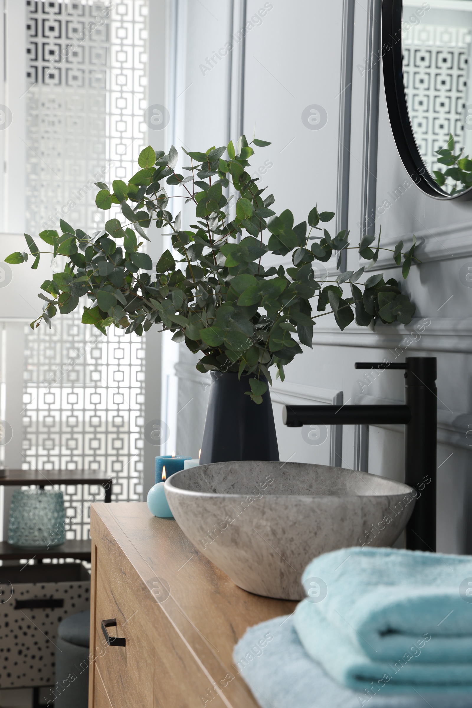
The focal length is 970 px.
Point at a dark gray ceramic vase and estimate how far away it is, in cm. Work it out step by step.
Location: (237, 423)
Opposite edges: (225, 373), (246, 459)
Size in pixels = √((246 - 225)² + (459 - 373)²) = 89 px
Physical size ≈ 17.3 cm
Depth = focal length × physical size / size in pixels = 970 × 17.3 / 89 = 188.6 cm
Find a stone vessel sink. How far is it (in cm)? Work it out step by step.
Location: (284, 518)
Opposite edges: (175, 518), (411, 512)
Size in pixels = √((411 - 175)² + (518 - 512)²) = 236 px
Physical size ≈ 35.4 cm
Depth = focal length × physical size / size in pixels = 970 × 35.4 / 236 = 145.5 cm
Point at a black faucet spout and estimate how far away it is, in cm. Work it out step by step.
Location: (414, 437)
Opposite edges: (360, 362), (435, 549)
Size in pixels = √((435 - 360)² + (549 - 362)²) = 201 px
Physical size ≈ 33.0 cm
Depth = focal length × physical size / size in pixels = 970 × 33.0 / 201 = 159.3 cm
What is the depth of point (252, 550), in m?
1.43
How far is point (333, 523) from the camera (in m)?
1.41
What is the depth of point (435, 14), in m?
1.75
